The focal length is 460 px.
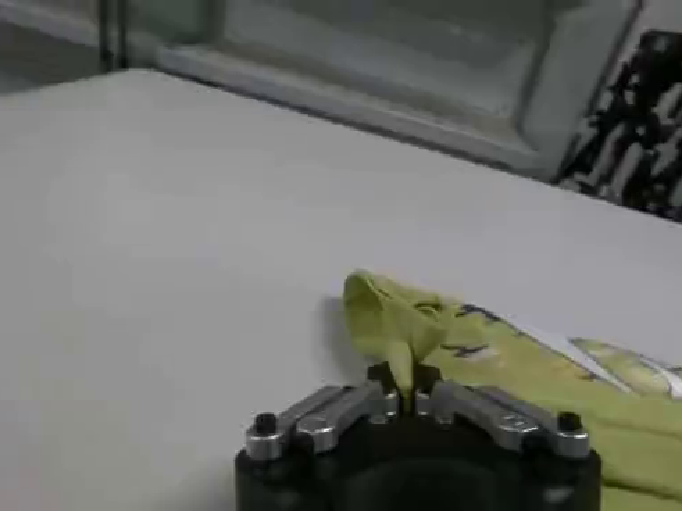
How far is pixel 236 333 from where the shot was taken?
0.24m

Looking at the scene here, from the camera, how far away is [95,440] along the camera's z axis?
0.565 feet

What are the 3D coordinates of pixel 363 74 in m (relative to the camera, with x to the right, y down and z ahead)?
(0.067, -0.528, 1.339)

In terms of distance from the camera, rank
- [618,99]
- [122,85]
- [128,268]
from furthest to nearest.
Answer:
[618,99] > [122,85] > [128,268]

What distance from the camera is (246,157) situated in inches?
17.50

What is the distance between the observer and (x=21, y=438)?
0.552ft

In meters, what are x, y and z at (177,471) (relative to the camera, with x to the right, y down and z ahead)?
(-0.059, 0.078, 0.168)

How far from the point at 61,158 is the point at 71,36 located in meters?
0.82

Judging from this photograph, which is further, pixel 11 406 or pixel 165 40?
pixel 165 40

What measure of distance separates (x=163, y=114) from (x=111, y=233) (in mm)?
247

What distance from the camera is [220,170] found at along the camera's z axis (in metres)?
0.41

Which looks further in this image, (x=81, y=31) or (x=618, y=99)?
(x=618, y=99)

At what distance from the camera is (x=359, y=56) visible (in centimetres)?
133.6

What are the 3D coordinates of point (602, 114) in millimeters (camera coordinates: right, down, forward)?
(731, -394, 1228)

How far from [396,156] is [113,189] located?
0.33m

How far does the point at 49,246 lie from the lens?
0.26 meters

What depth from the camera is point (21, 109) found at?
0.42 meters

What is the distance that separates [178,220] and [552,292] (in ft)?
0.93

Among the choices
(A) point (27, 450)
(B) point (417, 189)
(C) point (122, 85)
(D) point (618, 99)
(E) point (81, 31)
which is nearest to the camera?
(A) point (27, 450)

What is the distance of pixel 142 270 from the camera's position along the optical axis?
264 millimetres

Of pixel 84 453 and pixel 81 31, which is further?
pixel 81 31

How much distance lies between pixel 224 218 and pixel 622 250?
406 mm

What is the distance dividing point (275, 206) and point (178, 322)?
0.16m
